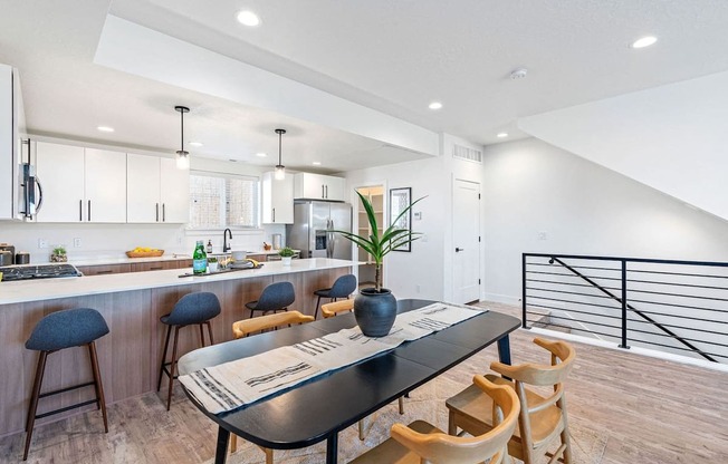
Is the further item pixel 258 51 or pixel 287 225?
pixel 287 225

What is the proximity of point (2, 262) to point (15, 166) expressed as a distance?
2147 mm

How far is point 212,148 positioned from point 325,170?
2.45 m

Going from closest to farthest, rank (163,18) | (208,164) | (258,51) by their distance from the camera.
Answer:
(163,18) → (258,51) → (208,164)

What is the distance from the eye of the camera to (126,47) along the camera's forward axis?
2.36 m

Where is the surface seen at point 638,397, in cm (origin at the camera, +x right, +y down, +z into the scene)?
(210, 127, 258)

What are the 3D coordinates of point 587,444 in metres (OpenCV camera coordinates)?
(1.36, 1.30, 2.05)

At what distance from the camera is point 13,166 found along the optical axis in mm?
2186

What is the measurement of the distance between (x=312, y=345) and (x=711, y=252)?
16.0 ft

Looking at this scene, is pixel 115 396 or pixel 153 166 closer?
pixel 115 396

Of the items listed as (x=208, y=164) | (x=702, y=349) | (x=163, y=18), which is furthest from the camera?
(x=208, y=164)

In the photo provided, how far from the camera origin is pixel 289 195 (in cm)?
623

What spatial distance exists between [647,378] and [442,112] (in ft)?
11.1

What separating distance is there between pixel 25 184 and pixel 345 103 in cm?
289

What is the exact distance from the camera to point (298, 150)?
15.9 feet

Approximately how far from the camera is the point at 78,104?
10.3ft

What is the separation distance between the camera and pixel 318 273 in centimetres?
394

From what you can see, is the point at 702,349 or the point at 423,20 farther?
the point at 702,349

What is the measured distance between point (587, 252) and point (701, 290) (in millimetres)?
1234

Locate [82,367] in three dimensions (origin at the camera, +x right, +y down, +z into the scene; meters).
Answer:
(-2.03, 0.98, 2.43)

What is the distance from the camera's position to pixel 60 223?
4262mm

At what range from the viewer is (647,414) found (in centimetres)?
236

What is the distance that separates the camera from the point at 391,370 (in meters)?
1.38
